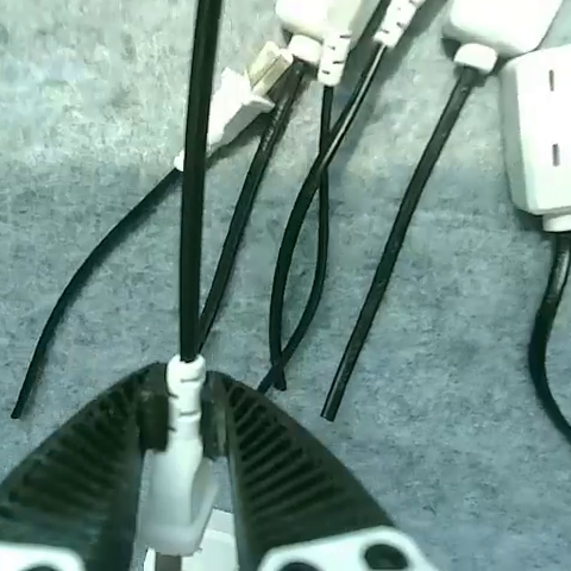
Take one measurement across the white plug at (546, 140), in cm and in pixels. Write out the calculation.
Actual size: about 5.6 cm
Edges: (546, 50), (546, 230)
Size in pixels = 230 - 50 = 180 px
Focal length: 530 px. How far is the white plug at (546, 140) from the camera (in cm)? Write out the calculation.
Distance from the camera = focal length * actual size / size in pixels = 530 * 5.6 / 180 = 16.5 cm
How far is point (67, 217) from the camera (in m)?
0.21
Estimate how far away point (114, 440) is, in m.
0.10
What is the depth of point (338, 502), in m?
0.09
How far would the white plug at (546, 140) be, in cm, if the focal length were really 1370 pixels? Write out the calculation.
Distance from the camera = focal length * actual size / size in pixels = 1370 * 5.6 / 180 = 42.6 cm
